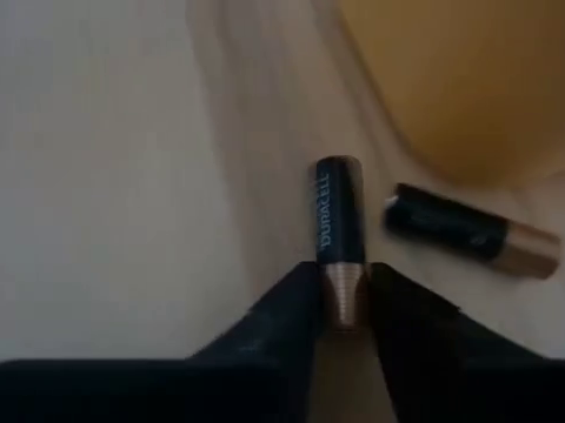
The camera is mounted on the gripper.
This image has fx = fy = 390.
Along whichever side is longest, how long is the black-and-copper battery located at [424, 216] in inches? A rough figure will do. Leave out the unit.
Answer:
2
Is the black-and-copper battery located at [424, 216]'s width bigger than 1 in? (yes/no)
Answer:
No
